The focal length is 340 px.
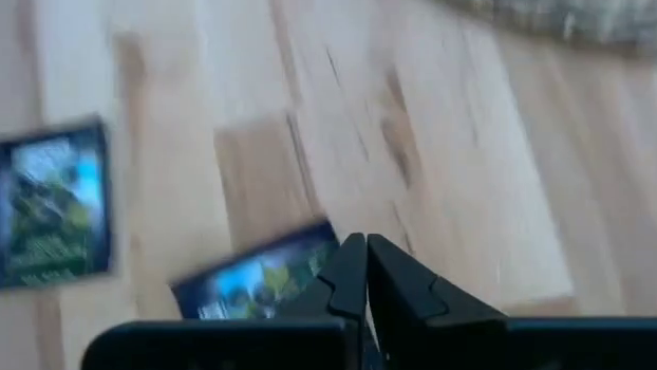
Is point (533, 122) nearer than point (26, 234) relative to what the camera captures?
Yes

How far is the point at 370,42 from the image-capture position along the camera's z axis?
15.2 cm

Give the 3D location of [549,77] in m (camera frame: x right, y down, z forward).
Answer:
(0.090, -0.044, 0.139)

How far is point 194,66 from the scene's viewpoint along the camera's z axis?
0.551 feet

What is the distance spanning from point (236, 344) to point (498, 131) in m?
0.14

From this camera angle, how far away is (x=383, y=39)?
15.1 centimetres

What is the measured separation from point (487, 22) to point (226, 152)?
0.13m

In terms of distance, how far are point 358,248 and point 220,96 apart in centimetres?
10.7

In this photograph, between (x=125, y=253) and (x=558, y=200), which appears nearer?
(x=558, y=200)

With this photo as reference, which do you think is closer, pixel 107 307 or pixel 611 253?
pixel 611 253

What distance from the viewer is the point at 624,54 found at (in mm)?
134

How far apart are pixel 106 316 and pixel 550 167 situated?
0.20 metres

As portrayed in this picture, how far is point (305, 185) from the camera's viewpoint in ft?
0.48

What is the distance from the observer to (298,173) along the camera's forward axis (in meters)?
0.15

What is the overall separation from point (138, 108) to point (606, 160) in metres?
0.21

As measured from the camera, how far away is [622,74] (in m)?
0.13

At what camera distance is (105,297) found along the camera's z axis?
158 mm

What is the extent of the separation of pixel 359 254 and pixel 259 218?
7.1cm

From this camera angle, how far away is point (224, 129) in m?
0.16

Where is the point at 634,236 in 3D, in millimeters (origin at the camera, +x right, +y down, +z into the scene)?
(115, 19, 126)

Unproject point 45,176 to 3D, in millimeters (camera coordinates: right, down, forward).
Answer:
(-138, -4, 173)
